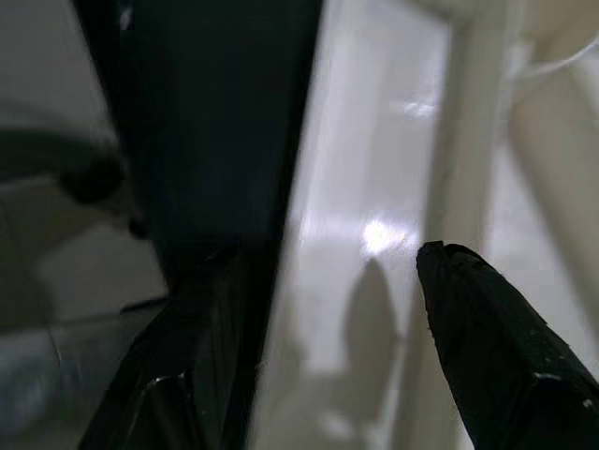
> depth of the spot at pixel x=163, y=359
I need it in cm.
Approx. 6.4 cm
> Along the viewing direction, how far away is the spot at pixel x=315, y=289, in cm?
Approx. 13.3 cm
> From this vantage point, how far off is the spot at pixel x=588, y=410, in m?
Approx. 0.055 m
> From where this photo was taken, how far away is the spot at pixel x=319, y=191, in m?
Approx. 0.142 m
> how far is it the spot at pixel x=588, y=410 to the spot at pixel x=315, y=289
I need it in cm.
Approx. 8.6 cm
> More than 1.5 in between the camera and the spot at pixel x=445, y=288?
Yes
